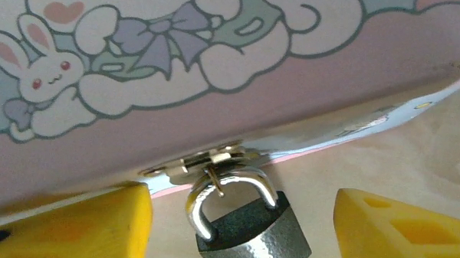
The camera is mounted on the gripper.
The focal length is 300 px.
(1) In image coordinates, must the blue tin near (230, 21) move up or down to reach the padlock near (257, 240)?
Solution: down
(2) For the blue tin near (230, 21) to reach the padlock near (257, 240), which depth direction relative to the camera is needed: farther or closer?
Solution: farther
